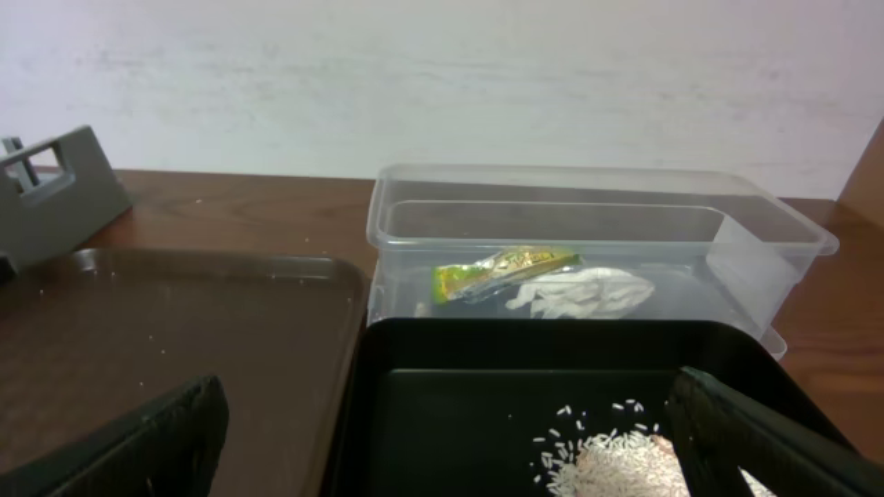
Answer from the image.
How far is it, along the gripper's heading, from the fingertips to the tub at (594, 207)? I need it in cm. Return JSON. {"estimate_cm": 30.9}
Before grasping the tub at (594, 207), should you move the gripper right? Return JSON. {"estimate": true}
